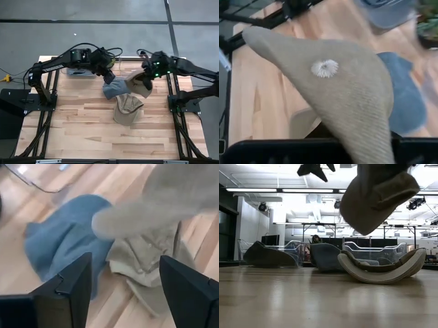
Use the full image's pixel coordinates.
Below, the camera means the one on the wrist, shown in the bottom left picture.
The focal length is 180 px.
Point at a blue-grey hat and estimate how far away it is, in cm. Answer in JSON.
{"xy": [66, 243], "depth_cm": 33.7}
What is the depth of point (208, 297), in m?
0.06
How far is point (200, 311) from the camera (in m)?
0.07
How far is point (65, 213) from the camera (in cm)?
38.6
